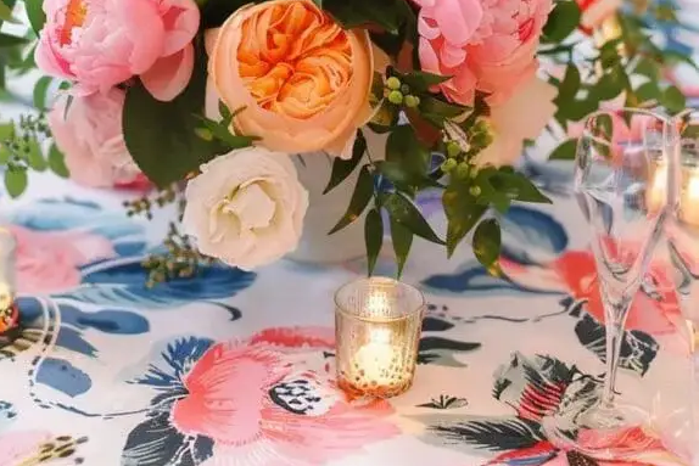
- check: width of the gold votive candle holder near x=376, y=335 < 0.067 m?
Options: Yes | No
- Yes
- how far away is the gold votive candle holder near x=376, y=335 from the camera in this shot
Options: 1.2 m | 5.4 m | 2.6 m
- 1.2 m
